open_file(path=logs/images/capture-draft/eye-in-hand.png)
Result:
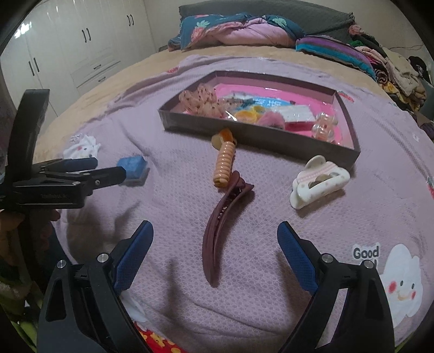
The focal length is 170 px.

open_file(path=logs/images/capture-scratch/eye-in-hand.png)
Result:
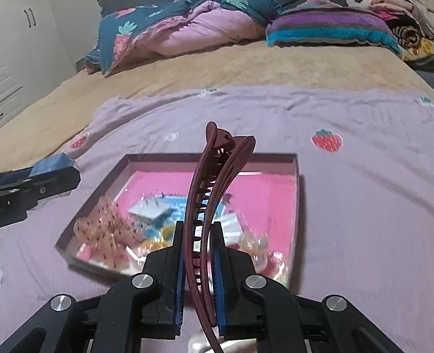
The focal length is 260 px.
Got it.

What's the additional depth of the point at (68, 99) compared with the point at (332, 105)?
0.566 meters.

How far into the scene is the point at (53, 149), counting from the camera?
0.671 meters.

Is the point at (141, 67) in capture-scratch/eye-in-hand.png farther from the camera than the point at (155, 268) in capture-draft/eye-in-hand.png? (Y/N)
Y.

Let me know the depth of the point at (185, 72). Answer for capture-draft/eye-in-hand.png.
0.487 meters.

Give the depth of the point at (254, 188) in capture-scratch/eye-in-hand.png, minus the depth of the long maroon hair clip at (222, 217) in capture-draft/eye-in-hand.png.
0.241 meters.

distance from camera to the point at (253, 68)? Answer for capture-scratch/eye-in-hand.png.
0.849 meters.

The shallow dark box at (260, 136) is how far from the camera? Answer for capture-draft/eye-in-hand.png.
0.200 meters.

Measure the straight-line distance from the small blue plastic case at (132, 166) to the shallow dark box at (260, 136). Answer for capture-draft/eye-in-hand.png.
0.167 meters.

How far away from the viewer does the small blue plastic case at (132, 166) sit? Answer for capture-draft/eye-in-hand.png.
0.198 meters.

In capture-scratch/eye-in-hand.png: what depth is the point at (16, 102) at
1.871 meters.

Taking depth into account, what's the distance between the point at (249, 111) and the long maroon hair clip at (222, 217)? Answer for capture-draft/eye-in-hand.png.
0.178 meters.

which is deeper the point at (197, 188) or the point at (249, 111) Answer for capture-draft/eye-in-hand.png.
The point at (249, 111).

